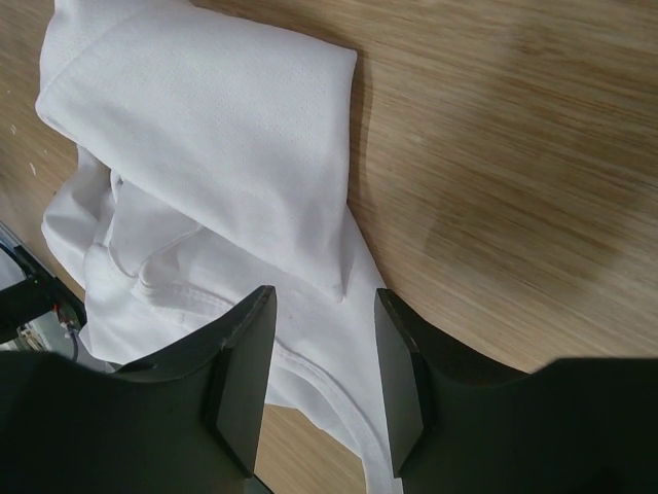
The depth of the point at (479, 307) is 15.6 centimeters.
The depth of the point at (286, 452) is 34.8 centimeters.
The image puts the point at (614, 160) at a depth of 10.7 centimeters.
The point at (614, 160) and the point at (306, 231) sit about 10.6 centimeters from each other.
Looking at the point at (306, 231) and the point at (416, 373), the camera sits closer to the point at (416, 373).
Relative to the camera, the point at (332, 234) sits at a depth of 16.6 centimeters.
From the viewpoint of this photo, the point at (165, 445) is 5.8 centimeters away.
